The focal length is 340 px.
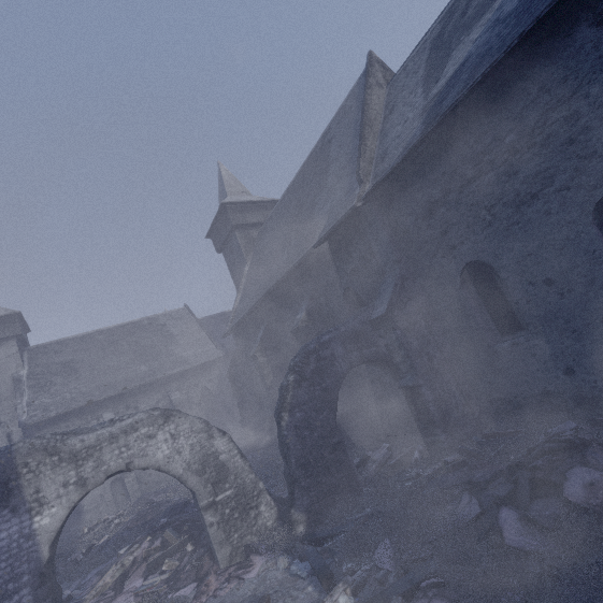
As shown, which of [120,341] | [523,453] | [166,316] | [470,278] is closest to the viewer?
[523,453]

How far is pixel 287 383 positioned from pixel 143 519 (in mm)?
10762

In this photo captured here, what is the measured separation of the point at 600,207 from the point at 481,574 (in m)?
6.48

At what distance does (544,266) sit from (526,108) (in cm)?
313

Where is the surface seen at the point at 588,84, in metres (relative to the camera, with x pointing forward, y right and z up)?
(6.00, 4.95, 3.74)

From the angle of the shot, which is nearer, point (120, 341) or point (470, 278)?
point (470, 278)

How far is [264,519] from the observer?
8.09m

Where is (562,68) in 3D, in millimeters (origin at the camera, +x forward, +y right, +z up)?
(6225, 4673, 4166)

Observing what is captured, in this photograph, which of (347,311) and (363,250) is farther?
(347,311)

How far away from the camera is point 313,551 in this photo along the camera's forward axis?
21.2 ft

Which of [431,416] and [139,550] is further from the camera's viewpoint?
[139,550]

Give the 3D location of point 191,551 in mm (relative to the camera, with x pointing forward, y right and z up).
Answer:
(9108, -2943, -6737)

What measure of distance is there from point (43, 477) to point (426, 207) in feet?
34.7

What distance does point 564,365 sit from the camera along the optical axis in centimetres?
725

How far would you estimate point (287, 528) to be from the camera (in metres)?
7.71

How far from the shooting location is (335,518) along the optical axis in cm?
732

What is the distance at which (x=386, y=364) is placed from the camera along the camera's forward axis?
10.1m

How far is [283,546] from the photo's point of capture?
708 cm

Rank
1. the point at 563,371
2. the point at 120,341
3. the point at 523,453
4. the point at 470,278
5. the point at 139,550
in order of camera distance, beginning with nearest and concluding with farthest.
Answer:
the point at 523,453 → the point at 563,371 → the point at 470,278 → the point at 139,550 → the point at 120,341

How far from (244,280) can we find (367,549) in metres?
18.0

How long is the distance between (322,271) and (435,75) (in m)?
6.49

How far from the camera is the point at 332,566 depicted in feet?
20.0

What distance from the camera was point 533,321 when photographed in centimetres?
754
